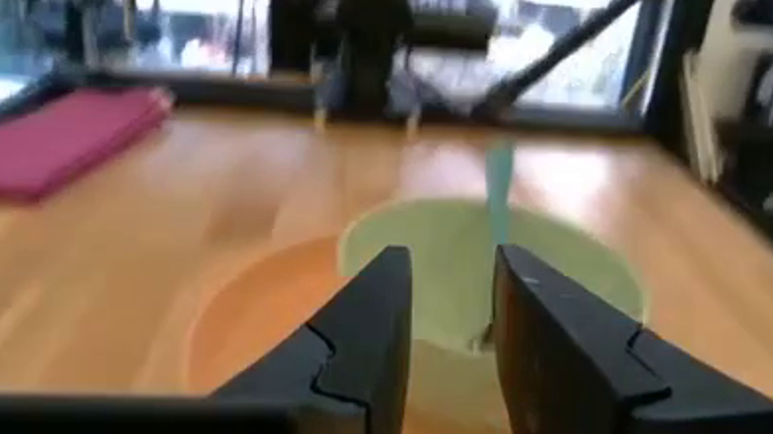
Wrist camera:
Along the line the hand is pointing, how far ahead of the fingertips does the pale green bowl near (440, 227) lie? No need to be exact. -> 25 centimetres
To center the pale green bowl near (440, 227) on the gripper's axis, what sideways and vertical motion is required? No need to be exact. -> right: 2 centimetres; down: 11 centimetres
